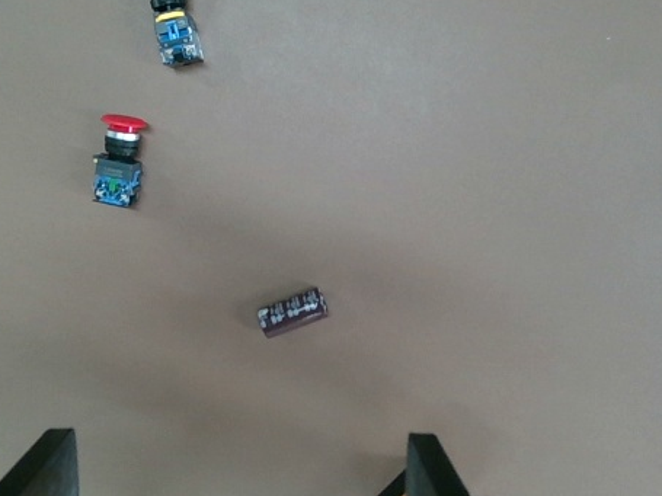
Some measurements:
**Suppose the picture is reflected across a vertical line. Would the red cap at pixel [124, 124] then sit to the right or left of the little dark block at pixel [301, 309]?**
right

**If a cursor that belongs on the red cap at pixel [124, 124] sat on the little dark block at pixel [301, 309] instead, which way would it be off, left or right?**
right

